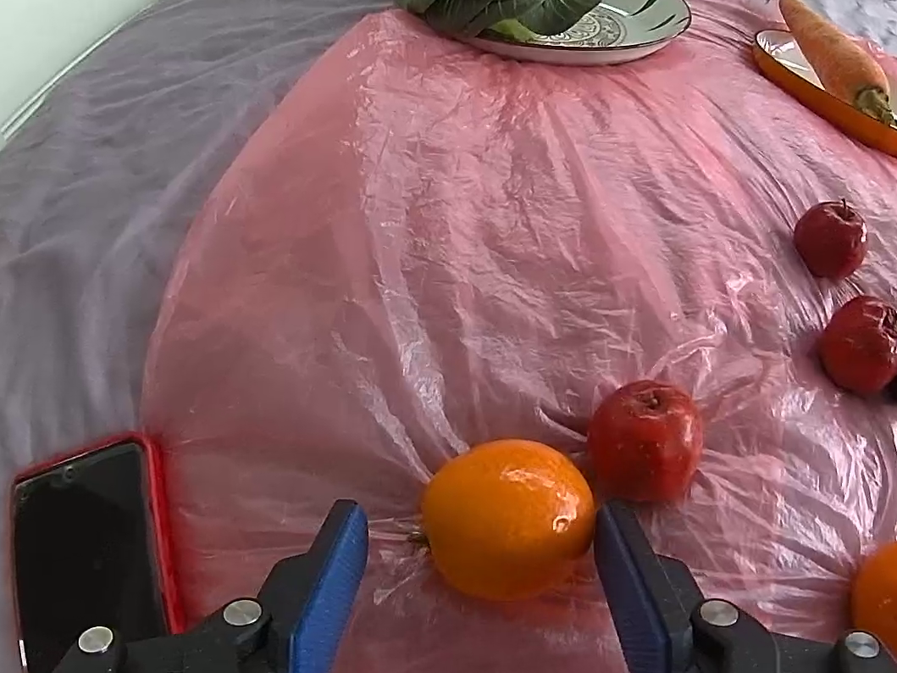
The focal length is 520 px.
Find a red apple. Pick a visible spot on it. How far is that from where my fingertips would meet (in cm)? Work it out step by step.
Where the fingertips would meet: at (475, 511), depth ≈ 13.1 cm
Red apple: at (645, 438), depth ≈ 11.9 cm
Forward = object depth - fingertip depth = 11.9 - 13.1 = -1.2 cm
Right of the fingertips ≈ 4.0 cm
Down from the fingertips ≈ -2.0 cm
Total distance = √(forward² + right² + down²) = √((-1.2)² + 4.0² + (-2.0)²) = 4.6 cm
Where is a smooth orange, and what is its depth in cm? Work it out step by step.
Position in the image: (508, 514)
Edge pixels: (429, 546), (590, 492)
Size in the image = √((590 - 429)² + (546 - 492)²) = 170 px
True size ≈ 3.8 cm
Distance from the camera = focal length × true size / size in the image = 520 × 3.8 / 170 = 11.6 cm
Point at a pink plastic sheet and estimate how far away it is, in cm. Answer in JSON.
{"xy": [452, 242], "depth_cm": 16.0}
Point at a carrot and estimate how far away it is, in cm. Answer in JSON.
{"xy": [843, 63], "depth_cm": 24.3}
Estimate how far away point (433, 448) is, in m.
0.134
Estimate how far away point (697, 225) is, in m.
0.178
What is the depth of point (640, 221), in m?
0.175
